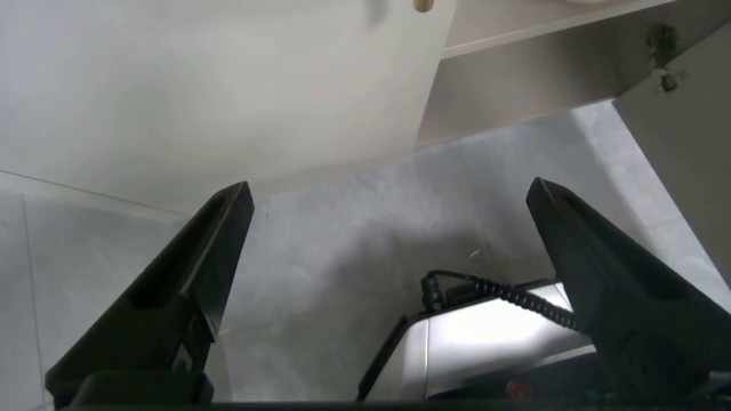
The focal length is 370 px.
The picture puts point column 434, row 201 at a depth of 74cm.
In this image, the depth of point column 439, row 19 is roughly 26cm.
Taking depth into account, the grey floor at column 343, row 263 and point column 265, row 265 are 15cm apart.
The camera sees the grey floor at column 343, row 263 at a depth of 73cm.
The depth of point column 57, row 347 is 37cm.
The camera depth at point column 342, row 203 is 74cm.
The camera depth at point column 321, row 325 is 72cm.
